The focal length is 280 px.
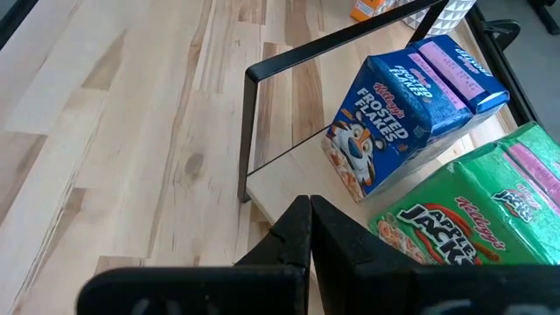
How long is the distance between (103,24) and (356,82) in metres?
0.374

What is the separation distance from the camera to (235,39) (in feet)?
1.394

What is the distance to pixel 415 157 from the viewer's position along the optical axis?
0.210m

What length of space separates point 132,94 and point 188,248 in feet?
0.661

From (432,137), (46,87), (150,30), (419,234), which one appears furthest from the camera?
(150,30)

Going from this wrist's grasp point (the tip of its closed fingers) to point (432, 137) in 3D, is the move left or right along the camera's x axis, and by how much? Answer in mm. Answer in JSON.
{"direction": "right", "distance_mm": 85}

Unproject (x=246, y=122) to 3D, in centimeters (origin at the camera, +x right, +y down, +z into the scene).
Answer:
(-2.7, -2.5, 19.2)

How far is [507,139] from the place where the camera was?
182 millimetres

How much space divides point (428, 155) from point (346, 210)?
0.289 feet

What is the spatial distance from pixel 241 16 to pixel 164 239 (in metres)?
0.358

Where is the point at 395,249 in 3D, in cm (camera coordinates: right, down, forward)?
(2.5, 2.1, 6.6)

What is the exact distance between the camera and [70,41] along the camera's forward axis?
366 mm

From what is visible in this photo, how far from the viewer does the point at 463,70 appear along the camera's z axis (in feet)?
0.666

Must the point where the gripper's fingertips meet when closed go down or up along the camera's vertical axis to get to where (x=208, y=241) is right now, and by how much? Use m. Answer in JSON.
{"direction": "down", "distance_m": 0.064}

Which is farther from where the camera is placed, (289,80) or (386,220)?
(289,80)

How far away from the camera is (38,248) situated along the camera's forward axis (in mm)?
250

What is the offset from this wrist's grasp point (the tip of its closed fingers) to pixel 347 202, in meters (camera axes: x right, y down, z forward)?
(0.049, 0.024, 0.168)

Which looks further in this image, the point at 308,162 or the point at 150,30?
the point at 150,30

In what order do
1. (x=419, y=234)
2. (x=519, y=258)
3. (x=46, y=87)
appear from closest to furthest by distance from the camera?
1. (x=519, y=258)
2. (x=419, y=234)
3. (x=46, y=87)

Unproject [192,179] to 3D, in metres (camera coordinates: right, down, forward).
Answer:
(-0.101, 0.023, 0.307)

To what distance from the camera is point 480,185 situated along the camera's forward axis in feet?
0.528

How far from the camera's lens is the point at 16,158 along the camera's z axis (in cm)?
28.3

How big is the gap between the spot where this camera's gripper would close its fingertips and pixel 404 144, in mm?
121

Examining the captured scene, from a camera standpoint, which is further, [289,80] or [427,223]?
[289,80]

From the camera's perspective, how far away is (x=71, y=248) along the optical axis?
25.4 cm

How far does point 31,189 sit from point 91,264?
10.0 cm

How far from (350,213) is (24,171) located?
1.058 ft
